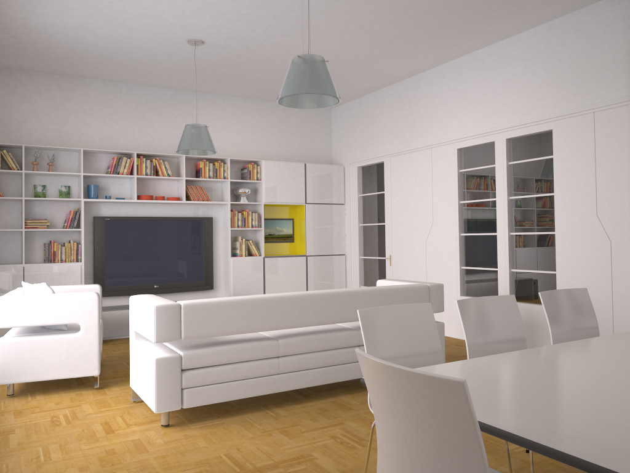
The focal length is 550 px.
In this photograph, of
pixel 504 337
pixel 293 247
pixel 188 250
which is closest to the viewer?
pixel 504 337

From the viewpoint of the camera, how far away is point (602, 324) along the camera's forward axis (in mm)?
5197

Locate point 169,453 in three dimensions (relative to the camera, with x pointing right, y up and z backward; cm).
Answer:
(-88, -137, -328)

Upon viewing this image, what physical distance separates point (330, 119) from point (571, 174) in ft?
15.5

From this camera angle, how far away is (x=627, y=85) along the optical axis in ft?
16.4

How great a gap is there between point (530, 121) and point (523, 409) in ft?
15.5

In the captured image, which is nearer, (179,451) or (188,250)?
(179,451)

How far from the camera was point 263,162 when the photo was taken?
8307 millimetres

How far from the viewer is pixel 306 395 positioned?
445 cm

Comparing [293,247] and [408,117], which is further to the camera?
[293,247]

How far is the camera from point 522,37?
235 inches

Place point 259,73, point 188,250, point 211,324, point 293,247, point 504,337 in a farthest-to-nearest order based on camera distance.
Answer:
point 293,247 > point 188,250 > point 259,73 > point 211,324 > point 504,337

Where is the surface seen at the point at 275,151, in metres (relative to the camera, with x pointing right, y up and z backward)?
(-0.64, 1.19, -8.83)

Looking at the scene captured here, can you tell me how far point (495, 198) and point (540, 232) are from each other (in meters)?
0.73

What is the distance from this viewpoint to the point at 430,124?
7.24m

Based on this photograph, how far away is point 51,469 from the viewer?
308 centimetres

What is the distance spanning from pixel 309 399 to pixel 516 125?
3743 mm

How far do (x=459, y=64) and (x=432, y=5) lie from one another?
1.69 meters

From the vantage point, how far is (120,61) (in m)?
6.76

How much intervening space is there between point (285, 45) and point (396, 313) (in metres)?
4.35

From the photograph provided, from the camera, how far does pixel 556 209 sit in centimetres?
562

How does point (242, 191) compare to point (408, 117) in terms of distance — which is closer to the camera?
point (408, 117)

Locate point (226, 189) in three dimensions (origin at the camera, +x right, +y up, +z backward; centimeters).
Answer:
(-132, 53, -813)
